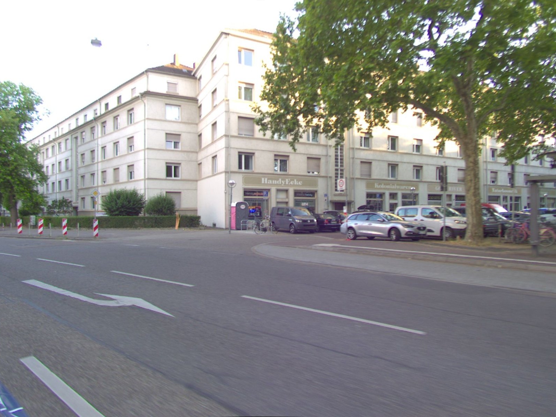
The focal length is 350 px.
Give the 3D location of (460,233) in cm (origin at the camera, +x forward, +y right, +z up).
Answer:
(1683, 865, -115)

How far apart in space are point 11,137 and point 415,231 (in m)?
42.0

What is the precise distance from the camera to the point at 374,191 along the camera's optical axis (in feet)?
122

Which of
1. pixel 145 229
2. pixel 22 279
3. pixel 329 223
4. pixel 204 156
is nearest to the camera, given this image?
pixel 22 279

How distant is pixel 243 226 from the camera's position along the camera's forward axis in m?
27.7

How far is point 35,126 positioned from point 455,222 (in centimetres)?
4793

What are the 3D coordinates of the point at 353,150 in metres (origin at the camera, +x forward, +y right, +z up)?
(35.84, 7.74, 5.73)

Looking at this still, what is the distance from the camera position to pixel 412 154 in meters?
39.9

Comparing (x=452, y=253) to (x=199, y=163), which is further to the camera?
(x=199, y=163)

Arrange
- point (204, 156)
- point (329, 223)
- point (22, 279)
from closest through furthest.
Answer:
point (22, 279)
point (329, 223)
point (204, 156)

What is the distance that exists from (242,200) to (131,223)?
9.43 m

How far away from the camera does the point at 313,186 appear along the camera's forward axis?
33380 millimetres

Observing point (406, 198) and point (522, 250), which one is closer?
point (522, 250)

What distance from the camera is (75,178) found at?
50057 millimetres

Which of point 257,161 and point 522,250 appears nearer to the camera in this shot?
point 522,250

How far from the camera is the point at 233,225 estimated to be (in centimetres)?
2864

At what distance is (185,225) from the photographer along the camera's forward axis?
93.0 ft

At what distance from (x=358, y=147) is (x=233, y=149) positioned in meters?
13.8

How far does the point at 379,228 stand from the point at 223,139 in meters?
17.1

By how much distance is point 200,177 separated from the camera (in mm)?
36781

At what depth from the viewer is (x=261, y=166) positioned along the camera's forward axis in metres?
30.9

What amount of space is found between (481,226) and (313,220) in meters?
12.0

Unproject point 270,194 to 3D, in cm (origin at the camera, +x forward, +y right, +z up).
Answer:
(3129, -73, 123)
